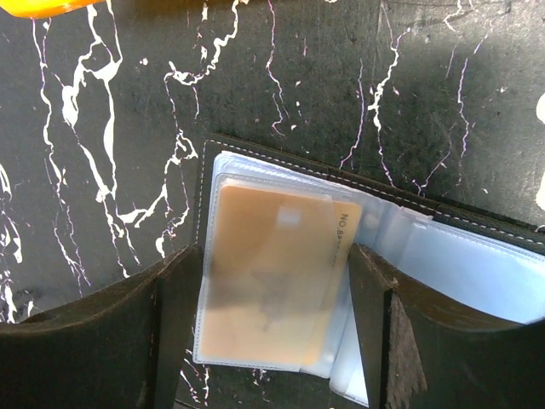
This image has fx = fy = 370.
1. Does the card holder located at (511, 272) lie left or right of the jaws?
Right
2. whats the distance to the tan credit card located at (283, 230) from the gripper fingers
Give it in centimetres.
1.1 cm
